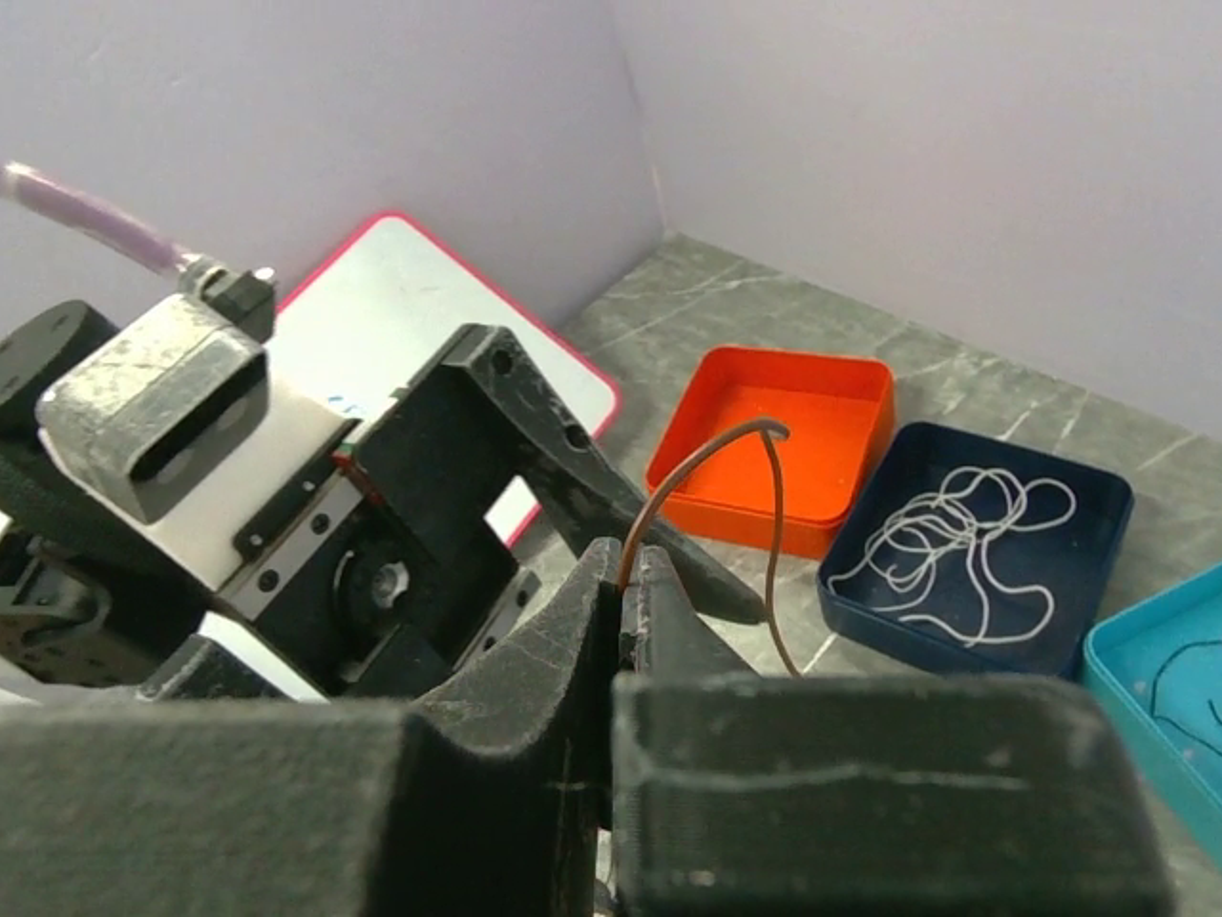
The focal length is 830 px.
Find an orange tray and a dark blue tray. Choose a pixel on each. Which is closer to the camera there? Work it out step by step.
Orange tray: at (825, 396), depth ≈ 80.8 cm
Dark blue tray: at (1062, 558), depth ≈ 63.8 cm
Compare the depths: 63.8 < 80.8
Closer to the camera: dark blue tray
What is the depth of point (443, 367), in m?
0.243
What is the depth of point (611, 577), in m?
0.122
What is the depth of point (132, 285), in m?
0.677
